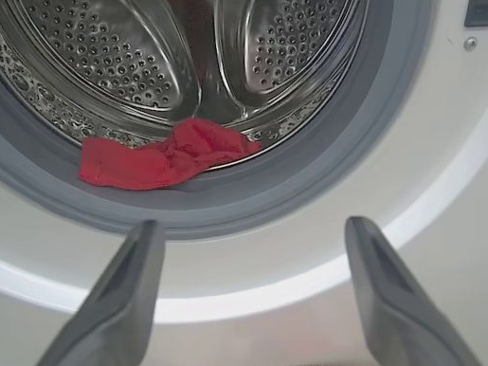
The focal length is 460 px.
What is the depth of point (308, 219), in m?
0.37
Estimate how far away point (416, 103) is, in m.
0.32
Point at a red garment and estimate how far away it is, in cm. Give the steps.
Pixel: (155, 170)
Opposite edges: (79, 171), (248, 139)
Size in the image = √((248 - 79)² + (171 - 139)²) = 172 px
Physical size ≈ 12.7 cm
Depth = focal length · physical size / size in the image = 460 · 12.7 / 172 = 34.0 cm
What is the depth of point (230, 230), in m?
0.37
